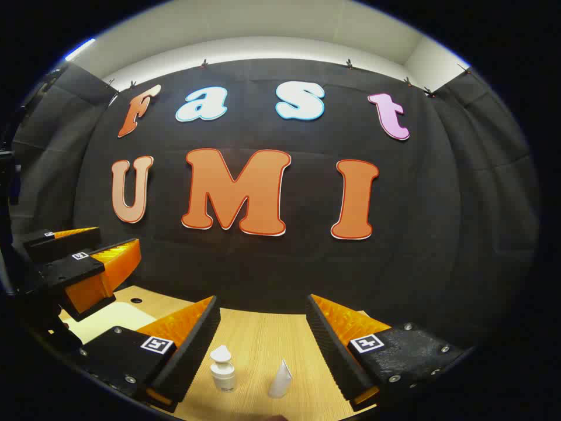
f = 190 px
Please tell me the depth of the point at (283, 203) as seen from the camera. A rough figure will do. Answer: about 612 mm
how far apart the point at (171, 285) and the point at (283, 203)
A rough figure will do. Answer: about 600 mm
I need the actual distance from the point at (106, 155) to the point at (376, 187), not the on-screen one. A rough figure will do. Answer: about 1259 mm
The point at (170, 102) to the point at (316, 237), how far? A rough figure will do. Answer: about 915 mm
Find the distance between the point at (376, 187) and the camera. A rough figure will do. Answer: about 615 mm
